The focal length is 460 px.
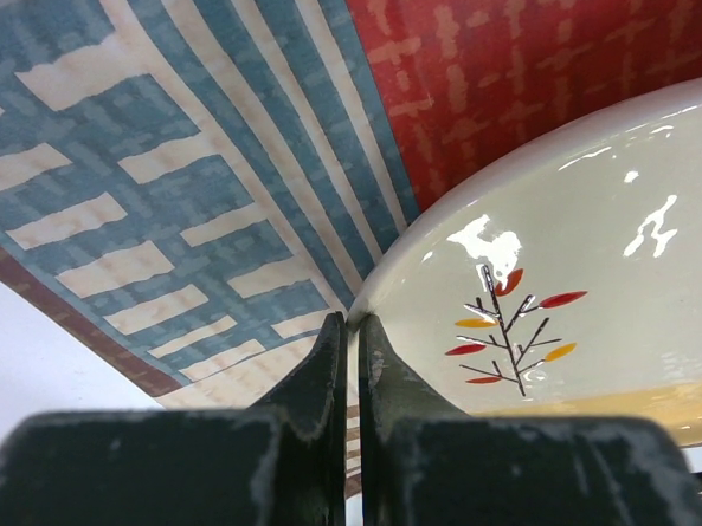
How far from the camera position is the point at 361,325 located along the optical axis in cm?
13.0

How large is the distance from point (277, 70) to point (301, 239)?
5.5cm

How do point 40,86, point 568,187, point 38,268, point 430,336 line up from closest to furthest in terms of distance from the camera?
point 40,86 < point 568,187 < point 38,268 < point 430,336

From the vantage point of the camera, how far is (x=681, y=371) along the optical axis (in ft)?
0.665

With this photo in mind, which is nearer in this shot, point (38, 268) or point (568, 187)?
point (568, 187)

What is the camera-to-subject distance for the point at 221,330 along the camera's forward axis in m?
0.171

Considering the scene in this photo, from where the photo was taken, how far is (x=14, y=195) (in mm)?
119

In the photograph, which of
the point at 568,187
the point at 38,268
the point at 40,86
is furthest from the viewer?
the point at 38,268

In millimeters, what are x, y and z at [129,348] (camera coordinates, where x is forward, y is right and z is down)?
(170, -81, 31)

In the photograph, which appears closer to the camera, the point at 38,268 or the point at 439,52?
the point at 439,52

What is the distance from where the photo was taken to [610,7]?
0.302 feet

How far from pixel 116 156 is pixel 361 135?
0.060m

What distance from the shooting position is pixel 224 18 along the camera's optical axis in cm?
8.8

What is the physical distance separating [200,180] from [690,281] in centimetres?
16.1

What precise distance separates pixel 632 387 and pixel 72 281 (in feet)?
0.767

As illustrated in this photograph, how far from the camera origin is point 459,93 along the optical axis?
0.349 feet

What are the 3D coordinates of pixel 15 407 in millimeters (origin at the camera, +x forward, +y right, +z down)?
(208, -149, 64)

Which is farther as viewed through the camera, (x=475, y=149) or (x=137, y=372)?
(x=137, y=372)

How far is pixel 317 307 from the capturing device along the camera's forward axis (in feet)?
0.546

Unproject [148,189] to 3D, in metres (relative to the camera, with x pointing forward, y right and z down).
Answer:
(0.122, -0.053, -0.019)

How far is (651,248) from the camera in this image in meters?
0.139

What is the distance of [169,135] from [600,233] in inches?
4.71
